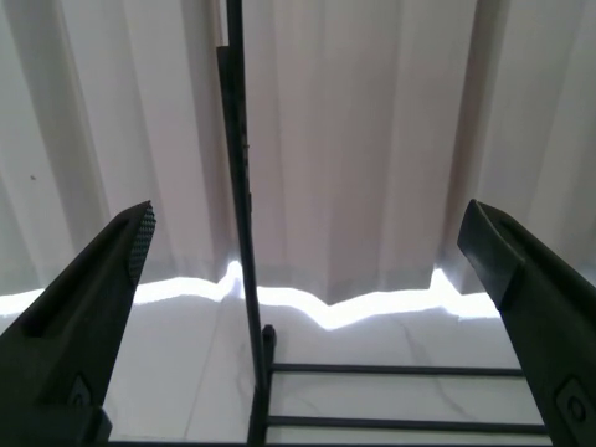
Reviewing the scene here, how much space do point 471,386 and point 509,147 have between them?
1.849ft

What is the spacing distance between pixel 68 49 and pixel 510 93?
0.993 metres

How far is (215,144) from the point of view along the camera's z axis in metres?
1.008

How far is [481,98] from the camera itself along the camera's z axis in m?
0.934

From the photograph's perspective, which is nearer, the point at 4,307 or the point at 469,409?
the point at 469,409

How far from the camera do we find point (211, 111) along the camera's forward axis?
3.172ft

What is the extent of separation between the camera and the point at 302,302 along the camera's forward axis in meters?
1.152

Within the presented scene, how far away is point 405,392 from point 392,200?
1.497 ft

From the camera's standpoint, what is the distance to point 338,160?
3.187 feet

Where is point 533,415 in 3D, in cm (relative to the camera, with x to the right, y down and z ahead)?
(50.2, 41.1, 88.5)

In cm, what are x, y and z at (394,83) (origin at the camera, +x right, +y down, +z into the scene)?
(21.0, -30.6, 90.0)

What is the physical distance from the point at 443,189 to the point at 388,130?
21.5 cm

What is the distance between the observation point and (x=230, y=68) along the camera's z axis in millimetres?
523

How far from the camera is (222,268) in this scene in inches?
46.43

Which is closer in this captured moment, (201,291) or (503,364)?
(503,364)

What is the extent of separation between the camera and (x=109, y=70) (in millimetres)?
900

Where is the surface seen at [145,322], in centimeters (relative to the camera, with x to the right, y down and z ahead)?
(-41.7, 27.2, 108.8)

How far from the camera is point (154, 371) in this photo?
962 mm

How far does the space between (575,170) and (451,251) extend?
335mm

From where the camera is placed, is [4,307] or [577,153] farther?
[4,307]

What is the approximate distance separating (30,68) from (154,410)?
82.7 cm
